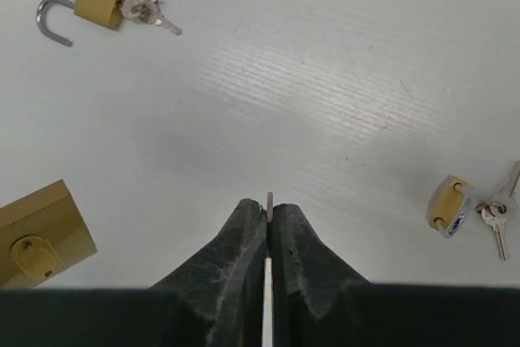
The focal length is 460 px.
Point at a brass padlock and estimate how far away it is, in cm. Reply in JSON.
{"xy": [452, 204], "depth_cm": 24.4}
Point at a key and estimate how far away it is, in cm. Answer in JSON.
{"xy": [492, 217], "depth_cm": 26.1}
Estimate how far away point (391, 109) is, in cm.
27.5
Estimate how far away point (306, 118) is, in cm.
28.8
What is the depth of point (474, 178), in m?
0.27
